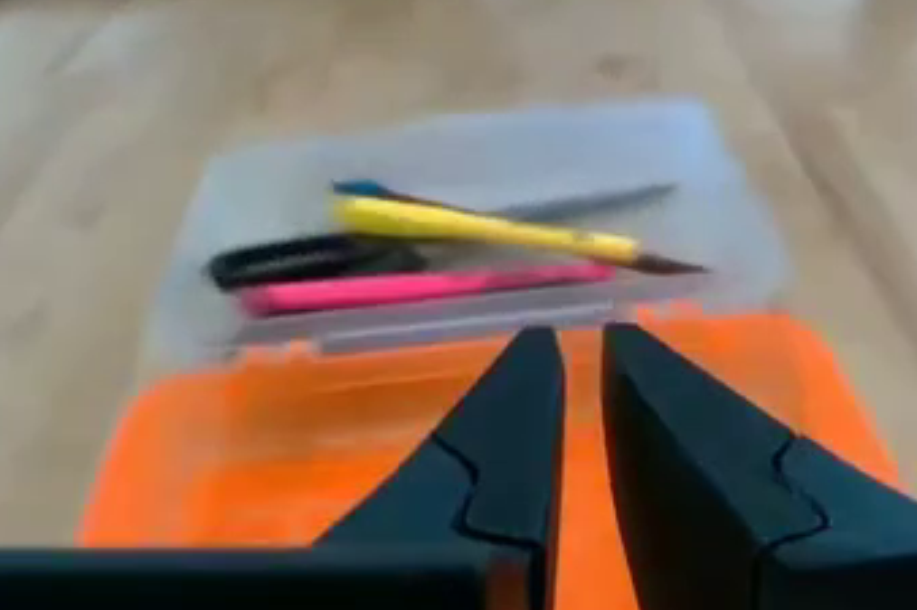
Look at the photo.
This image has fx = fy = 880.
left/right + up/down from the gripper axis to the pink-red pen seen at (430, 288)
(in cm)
3.4 to the left and 8.7 down
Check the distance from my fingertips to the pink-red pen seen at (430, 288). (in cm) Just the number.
22.0
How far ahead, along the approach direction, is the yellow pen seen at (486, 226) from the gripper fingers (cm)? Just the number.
23.4
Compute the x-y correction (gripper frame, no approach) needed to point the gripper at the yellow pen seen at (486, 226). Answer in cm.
1.3 to the left and 7.6 down
